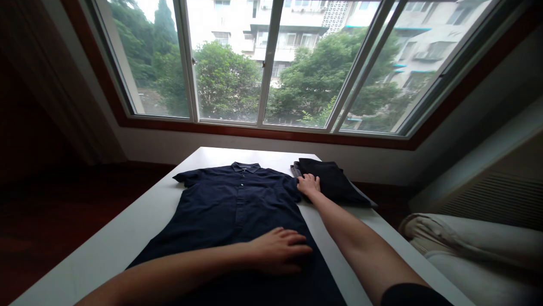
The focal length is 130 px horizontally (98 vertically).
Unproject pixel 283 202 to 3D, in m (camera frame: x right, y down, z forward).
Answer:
(0.044, 0.254, 0.538)

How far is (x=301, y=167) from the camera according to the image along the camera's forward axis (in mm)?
761

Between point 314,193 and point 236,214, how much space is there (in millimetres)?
297

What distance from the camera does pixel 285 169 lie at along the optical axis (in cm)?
80.2

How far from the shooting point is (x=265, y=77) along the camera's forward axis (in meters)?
1.14

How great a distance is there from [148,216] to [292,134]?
1807mm

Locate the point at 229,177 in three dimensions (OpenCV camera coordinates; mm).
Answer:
(-210, 161, 645)

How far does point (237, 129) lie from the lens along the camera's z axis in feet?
5.35

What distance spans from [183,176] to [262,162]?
1.538 ft

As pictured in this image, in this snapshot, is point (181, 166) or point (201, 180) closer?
point (201, 180)

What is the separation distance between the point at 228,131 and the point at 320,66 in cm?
897.3

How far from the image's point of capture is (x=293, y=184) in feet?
2.14

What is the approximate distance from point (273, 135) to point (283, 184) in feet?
4.29

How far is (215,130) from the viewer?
161.7 centimetres

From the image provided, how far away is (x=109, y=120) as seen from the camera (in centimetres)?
124.4

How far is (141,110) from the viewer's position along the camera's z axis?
4.633 feet

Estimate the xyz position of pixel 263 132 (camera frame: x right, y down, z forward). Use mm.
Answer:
(-111, -354, 1752)

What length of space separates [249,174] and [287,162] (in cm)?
29.5

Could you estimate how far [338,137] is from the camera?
1.99 metres
